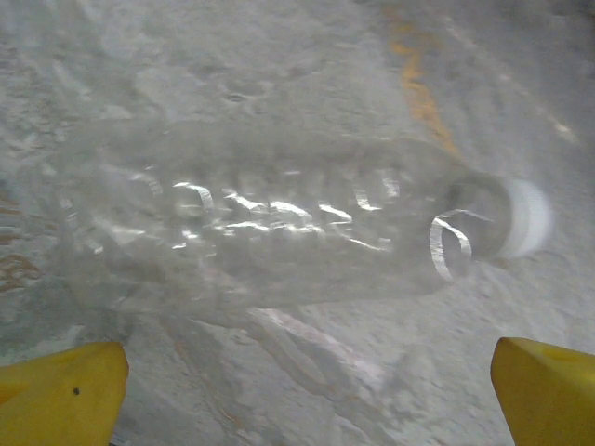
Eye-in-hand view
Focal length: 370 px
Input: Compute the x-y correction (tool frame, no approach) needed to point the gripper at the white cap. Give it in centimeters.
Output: 8.5 to the right and 1.4 up
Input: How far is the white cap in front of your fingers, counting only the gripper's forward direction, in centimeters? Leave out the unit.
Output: 5.6
